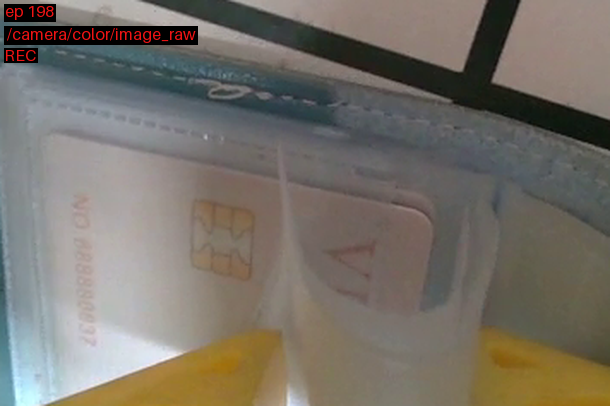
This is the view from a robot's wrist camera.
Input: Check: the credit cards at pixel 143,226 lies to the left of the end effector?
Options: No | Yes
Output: Yes
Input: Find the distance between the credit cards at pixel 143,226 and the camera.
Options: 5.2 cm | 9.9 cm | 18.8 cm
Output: 9.9 cm
